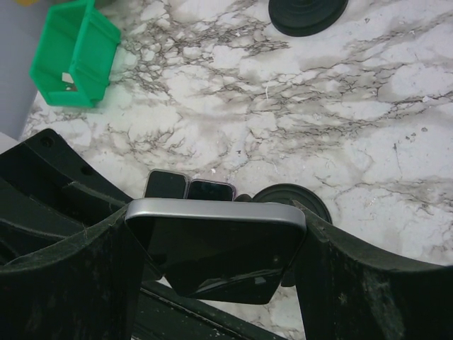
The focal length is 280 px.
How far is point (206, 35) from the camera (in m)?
0.46
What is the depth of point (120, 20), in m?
0.56
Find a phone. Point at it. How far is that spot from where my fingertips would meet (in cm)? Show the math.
Where the fingertips would meet: at (217, 208), depth ≈ 14.9 cm
Phone: at (228, 251), depth ≈ 11.6 cm
Forward = object depth - fingertip depth = 11.6 - 14.9 = -3.3 cm
Right of the fingertips ≈ 0.6 cm
Down from the fingertips ≈ 1.4 cm
Straight-line distance = sqrt(forward^2 + right^2 + down^2) = sqrt((-3.3)^2 + 0.6^2 + 1.4^2) = 3.6 cm
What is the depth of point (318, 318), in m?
0.09
